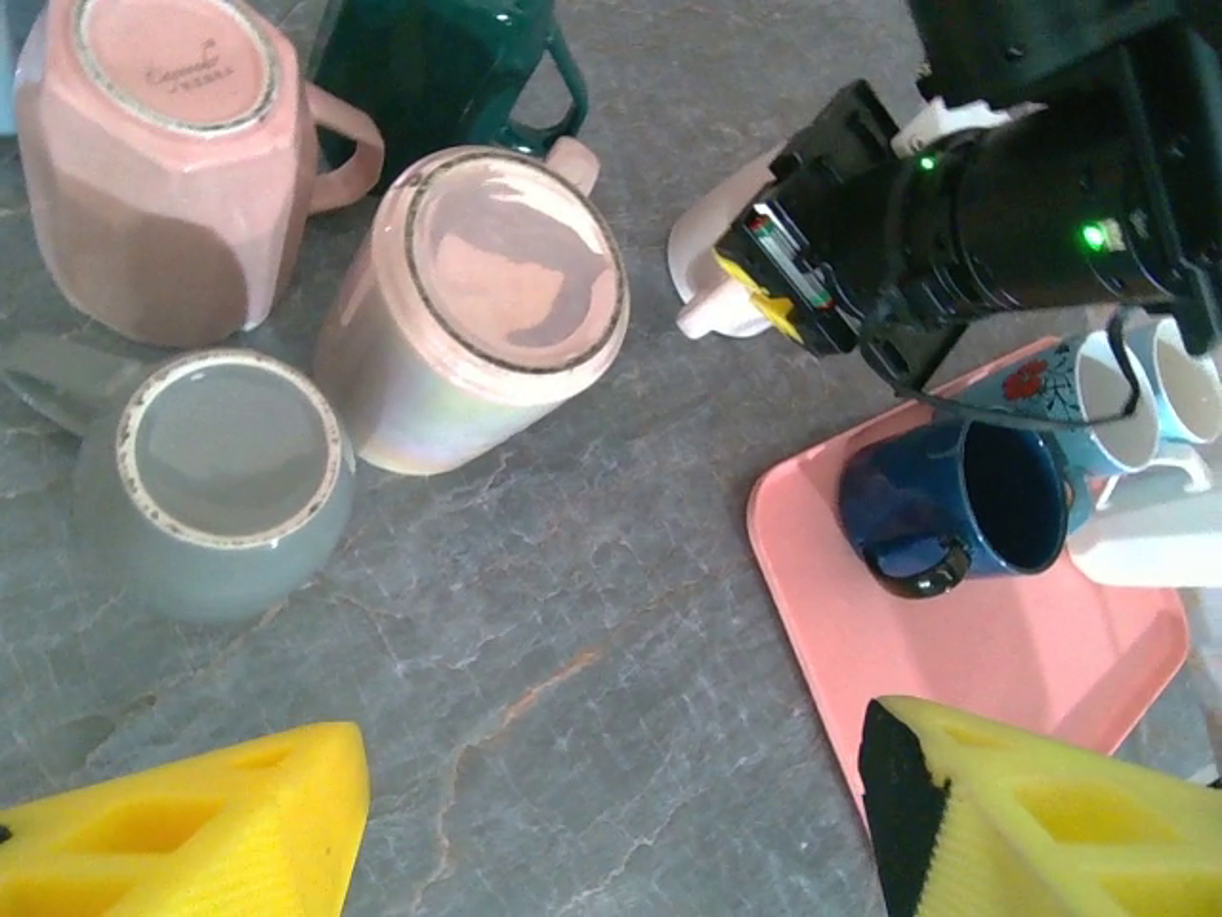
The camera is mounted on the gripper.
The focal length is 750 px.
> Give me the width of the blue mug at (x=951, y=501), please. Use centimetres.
Roughly 8.1 cm
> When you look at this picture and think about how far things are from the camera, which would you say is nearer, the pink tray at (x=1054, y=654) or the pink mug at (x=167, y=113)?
The pink mug
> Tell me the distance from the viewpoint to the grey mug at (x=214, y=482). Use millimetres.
Roughly 187 mm
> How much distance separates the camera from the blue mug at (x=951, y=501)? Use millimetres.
Roughly 361 mm
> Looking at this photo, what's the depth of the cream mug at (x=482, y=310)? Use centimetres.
Roughly 21.8 cm
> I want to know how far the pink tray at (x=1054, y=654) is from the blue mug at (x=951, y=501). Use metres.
Roughly 0.231 m
